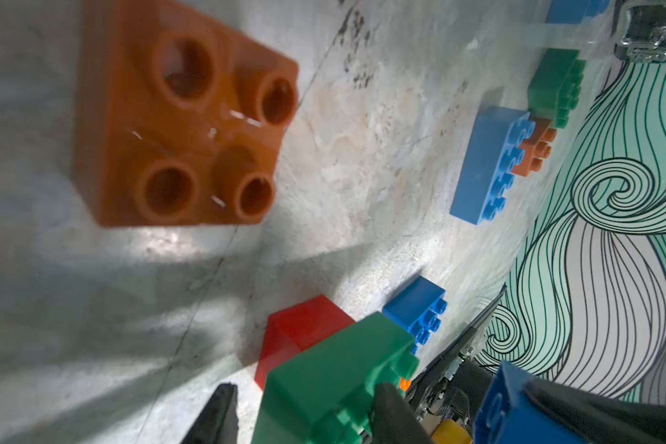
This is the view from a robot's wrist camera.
**Question:** From the jaws, how far left or right is the green brick @ (554, 87) in cm? Number only. Positive means right.
**Answer:** 18.6

**Question:** What's the remaining forward stroke to the green brick @ (554, 87) in cm? Number only.
**Answer:** 17.8

**Question:** How far is the green brick @ (554, 87) displaced vertically from the end effector's aim, in the end effector frame in cm? Number only. Count down as positive.
**Answer:** -6.8

